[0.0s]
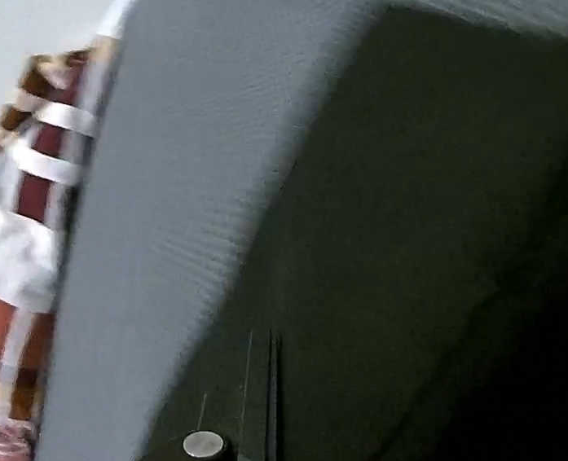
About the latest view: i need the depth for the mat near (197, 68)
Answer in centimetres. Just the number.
28.0
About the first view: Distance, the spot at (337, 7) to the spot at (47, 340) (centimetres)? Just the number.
52.5
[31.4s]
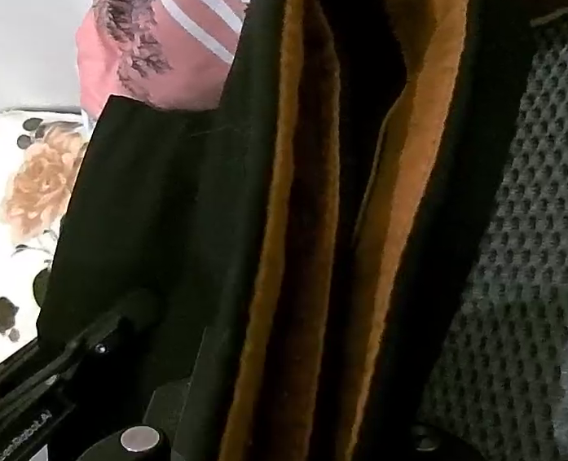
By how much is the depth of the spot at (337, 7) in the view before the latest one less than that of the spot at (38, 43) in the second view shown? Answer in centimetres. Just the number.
55.1
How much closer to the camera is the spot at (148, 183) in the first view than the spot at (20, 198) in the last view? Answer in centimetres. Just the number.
39.9
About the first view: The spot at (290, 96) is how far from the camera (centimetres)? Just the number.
19.0
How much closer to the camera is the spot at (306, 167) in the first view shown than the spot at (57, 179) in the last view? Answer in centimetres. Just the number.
55.0
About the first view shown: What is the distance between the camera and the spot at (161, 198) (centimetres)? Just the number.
29.1
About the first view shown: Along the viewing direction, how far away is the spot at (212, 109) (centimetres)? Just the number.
25.1
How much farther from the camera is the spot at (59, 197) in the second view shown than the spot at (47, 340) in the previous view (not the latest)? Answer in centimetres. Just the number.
15.3
